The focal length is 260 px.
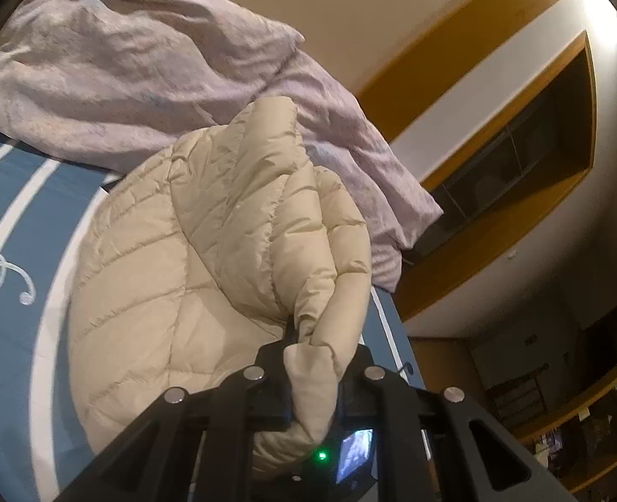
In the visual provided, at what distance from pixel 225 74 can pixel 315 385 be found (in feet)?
1.483

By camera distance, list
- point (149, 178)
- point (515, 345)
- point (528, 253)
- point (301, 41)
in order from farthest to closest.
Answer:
point (515, 345)
point (528, 253)
point (301, 41)
point (149, 178)

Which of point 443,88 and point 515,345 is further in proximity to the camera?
point 515,345

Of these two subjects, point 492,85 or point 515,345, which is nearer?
point 492,85

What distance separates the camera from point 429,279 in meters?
1.626

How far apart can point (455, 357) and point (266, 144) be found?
354.3 centimetres

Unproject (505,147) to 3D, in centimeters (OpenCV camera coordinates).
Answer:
(102.3, -55.6, 99.2)

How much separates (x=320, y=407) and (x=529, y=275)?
2622mm

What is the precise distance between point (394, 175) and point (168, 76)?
0.492 meters

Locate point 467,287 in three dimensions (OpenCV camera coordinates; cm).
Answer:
(106.8, 23.8, 149.8)

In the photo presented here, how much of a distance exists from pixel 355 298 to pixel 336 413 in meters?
0.042

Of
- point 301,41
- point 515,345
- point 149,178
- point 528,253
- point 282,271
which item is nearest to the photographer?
point 282,271

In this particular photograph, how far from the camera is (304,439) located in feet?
0.212

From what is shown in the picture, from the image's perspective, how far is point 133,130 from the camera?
317 mm

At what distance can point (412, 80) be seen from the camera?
47.8 centimetres

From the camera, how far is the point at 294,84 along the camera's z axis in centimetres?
39.5

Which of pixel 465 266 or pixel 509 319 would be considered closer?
pixel 465 266

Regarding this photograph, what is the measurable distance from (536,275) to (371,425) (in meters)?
2.837

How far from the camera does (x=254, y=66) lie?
0.356m

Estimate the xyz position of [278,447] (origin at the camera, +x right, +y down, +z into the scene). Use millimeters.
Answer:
(-10, 63, 66)

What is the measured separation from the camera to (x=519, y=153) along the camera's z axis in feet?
3.366

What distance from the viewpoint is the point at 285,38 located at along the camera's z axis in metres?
0.343

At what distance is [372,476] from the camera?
0.500 feet
